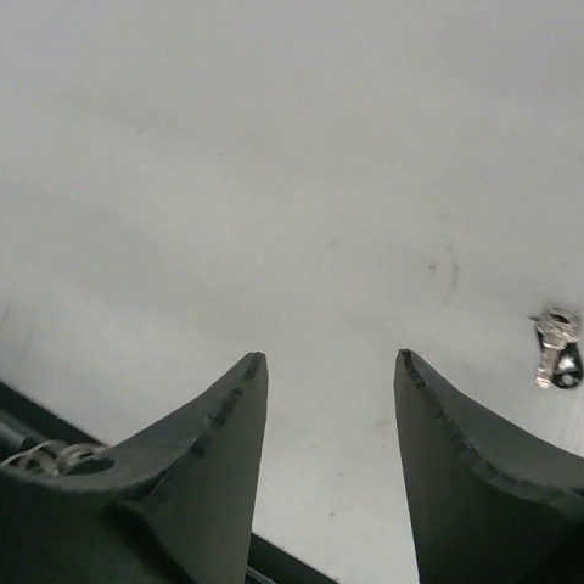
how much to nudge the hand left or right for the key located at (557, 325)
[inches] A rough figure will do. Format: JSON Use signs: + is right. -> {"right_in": 6}
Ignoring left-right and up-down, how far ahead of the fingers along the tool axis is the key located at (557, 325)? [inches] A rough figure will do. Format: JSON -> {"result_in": 5}
